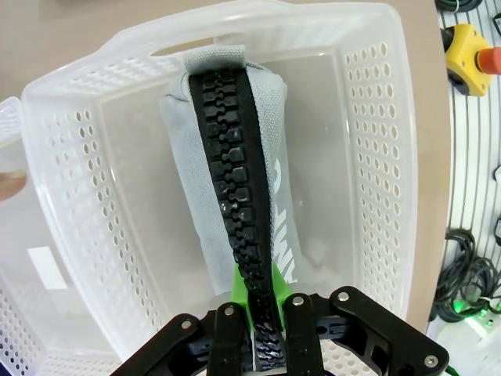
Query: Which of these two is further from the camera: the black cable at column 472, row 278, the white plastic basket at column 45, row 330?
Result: black cable
